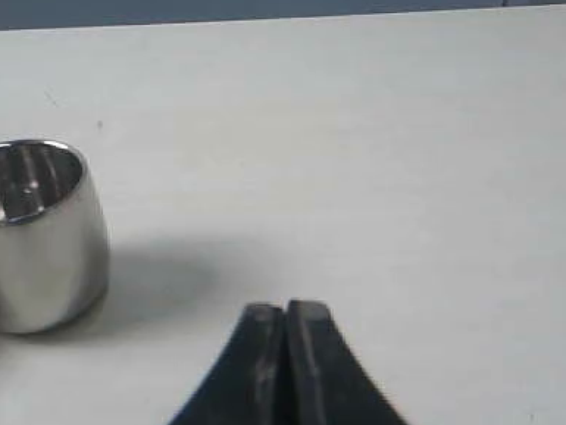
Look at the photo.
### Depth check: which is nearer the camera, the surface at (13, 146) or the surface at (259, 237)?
The surface at (13, 146).

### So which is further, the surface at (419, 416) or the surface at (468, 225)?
The surface at (468, 225).

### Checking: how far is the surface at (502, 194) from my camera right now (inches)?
Approximately 17.8 in.

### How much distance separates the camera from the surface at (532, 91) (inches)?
Approximately 21.8 in.

